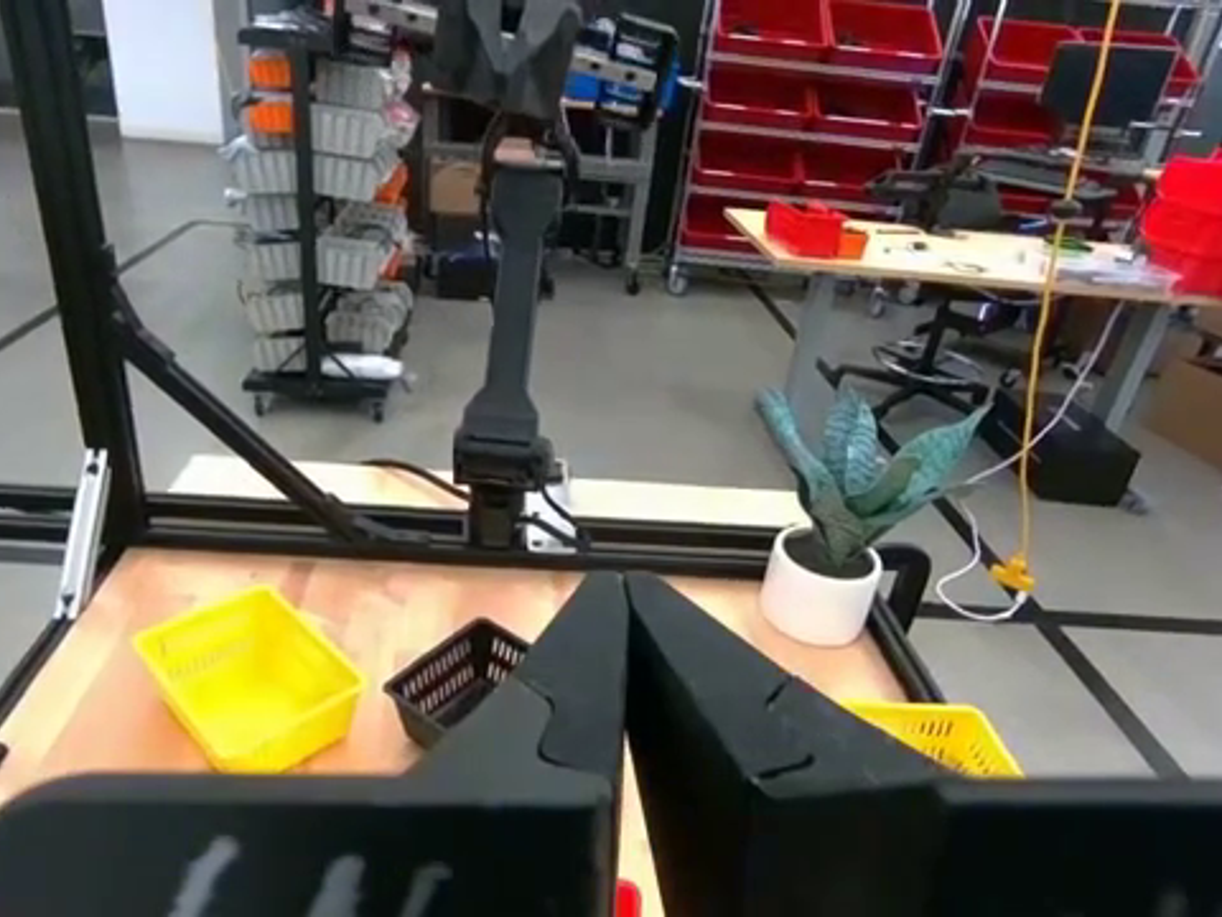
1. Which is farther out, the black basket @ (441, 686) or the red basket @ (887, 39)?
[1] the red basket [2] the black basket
1
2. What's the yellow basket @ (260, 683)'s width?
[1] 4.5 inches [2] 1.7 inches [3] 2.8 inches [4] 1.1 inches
1
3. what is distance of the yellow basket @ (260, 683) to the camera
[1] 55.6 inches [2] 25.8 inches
2
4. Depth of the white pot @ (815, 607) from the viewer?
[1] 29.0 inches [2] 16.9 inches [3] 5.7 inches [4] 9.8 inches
1
